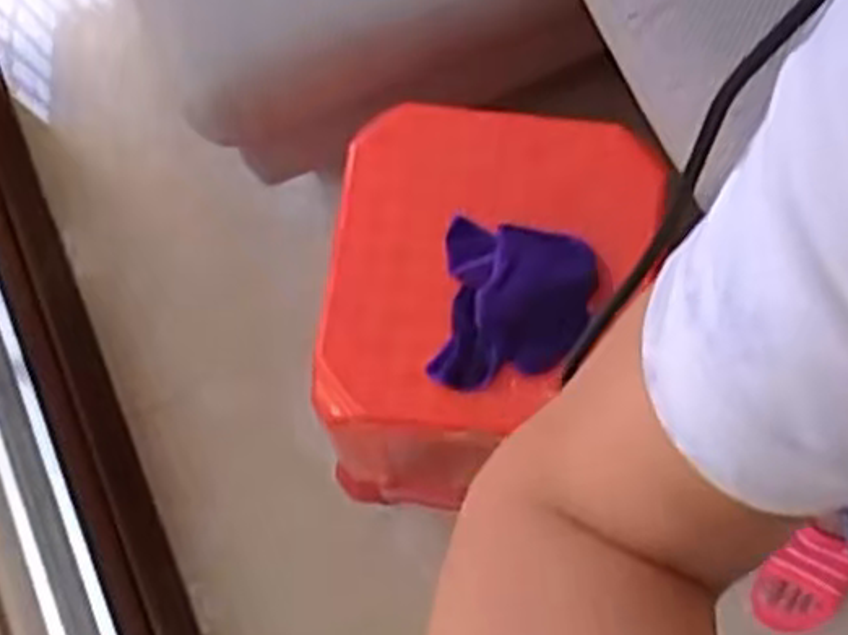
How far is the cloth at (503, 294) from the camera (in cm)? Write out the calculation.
Edges: (464, 216), (464, 392)
Actual span ≈ 13.8 cm
Span in the image = 392 - 216 = 176 px
Focal length ≈ 1140 px
Depth = focal length × actual span / span in the image = 1140 × 13.8 / 176 = 89.4 cm
